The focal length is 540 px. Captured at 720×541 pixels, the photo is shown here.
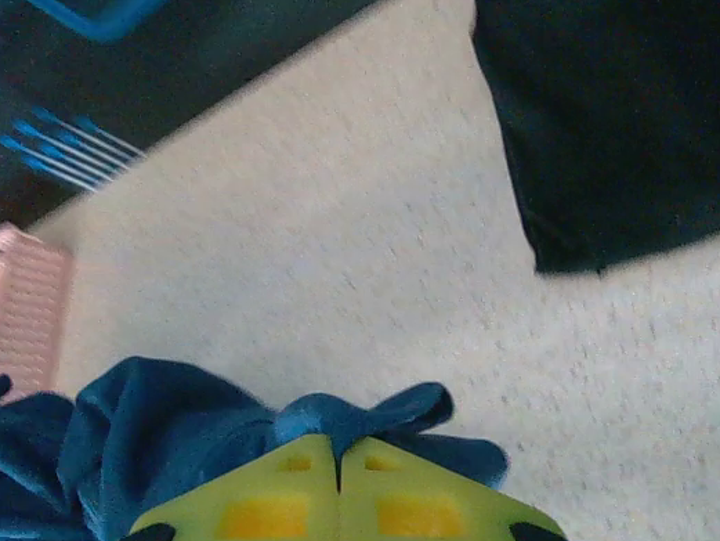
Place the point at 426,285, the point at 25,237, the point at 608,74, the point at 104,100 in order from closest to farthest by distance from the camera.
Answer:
the point at 608,74 < the point at 426,285 < the point at 104,100 < the point at 25,237

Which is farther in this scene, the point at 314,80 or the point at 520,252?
the point at 314,80

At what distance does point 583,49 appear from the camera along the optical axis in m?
0.364

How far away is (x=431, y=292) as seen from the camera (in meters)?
0.417

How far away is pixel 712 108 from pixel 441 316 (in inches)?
8.29

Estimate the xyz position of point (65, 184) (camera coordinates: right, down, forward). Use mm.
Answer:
(-395, -115, 702)

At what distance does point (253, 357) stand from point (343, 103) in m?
0.253

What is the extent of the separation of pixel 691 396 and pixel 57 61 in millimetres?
599

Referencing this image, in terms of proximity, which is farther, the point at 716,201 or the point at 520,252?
the point at 520,252

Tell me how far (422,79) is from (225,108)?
0.248 metres

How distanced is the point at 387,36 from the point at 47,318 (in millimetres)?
531

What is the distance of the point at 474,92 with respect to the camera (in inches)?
17.28

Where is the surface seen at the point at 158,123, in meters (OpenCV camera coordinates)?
(-0.239, -0.173, 0.625)

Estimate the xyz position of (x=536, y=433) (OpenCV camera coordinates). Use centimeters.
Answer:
(11.3, 10.5, 35.4)

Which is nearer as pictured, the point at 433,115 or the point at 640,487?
the point at 640,487

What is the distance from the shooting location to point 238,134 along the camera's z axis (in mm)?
582

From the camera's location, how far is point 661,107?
332 millimetres

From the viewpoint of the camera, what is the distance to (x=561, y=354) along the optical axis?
0.358 m

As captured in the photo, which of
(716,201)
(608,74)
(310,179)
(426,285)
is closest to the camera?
(716,201)

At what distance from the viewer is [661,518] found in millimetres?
310

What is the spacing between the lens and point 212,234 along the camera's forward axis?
22.23 inches

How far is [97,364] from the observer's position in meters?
0.618

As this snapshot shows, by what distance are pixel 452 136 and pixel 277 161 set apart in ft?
0.615
